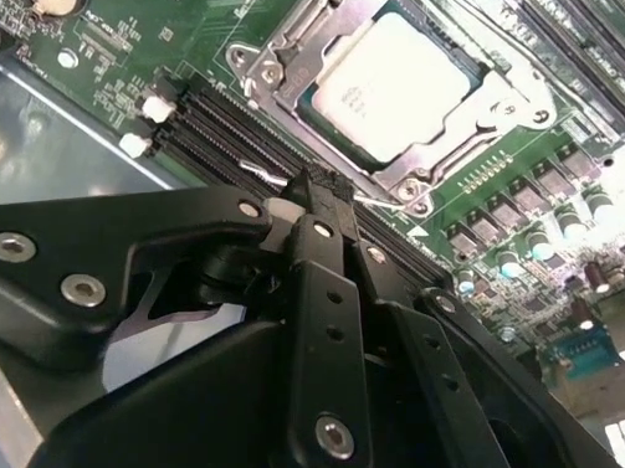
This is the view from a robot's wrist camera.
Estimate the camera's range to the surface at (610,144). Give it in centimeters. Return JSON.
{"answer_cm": 17.8}
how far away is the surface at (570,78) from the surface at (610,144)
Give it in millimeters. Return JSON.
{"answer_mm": 31}
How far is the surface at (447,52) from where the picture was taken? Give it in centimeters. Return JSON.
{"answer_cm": 16.2}
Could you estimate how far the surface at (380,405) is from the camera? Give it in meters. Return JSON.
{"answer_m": 0.082}
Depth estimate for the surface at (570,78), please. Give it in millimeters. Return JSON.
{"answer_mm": 165}
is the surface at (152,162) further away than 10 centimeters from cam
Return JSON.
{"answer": true}
